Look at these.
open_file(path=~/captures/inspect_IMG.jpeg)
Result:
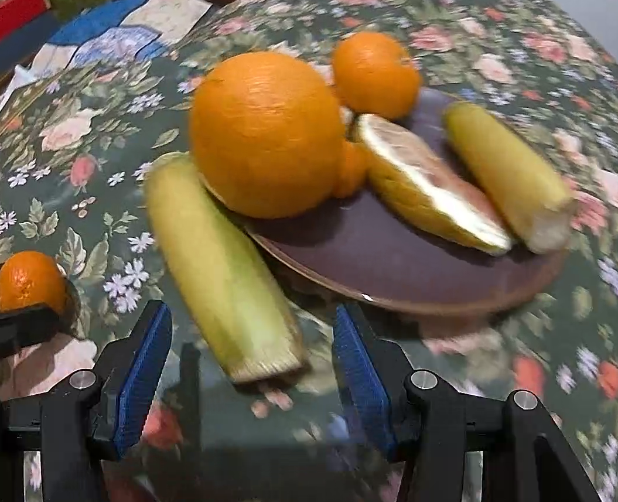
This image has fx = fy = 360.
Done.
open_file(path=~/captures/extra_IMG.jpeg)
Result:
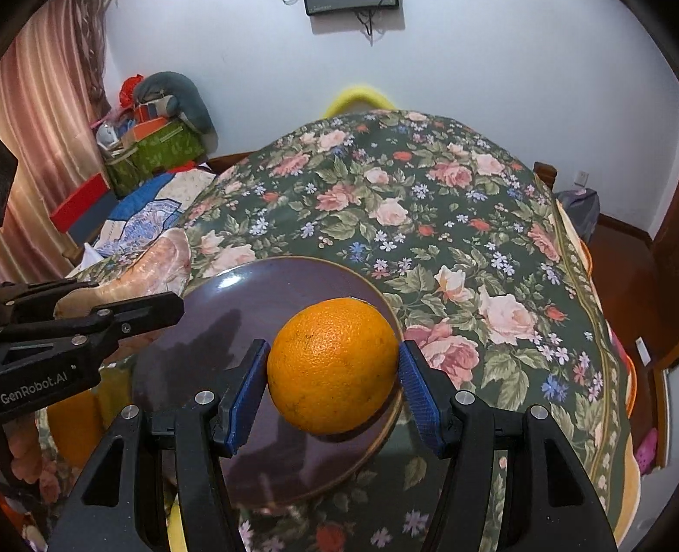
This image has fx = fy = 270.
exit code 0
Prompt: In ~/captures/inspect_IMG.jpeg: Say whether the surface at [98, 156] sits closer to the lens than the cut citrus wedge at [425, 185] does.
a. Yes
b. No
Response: b. No

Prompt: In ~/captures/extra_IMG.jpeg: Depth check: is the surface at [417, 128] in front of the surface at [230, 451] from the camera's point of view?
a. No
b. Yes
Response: a. No

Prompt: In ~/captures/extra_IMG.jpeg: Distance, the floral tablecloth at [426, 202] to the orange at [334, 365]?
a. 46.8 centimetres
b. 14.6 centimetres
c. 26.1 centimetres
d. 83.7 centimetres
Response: c. 26.1 centimetres

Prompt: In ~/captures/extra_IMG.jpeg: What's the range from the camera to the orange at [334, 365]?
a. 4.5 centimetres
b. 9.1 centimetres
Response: b. 9.1 centimetres

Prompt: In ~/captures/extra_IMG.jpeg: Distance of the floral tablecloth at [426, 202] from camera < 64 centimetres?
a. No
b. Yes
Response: b. Yes

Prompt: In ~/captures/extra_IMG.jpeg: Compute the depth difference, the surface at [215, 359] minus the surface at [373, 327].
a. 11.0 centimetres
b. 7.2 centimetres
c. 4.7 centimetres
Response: b. 7.2 centimetres

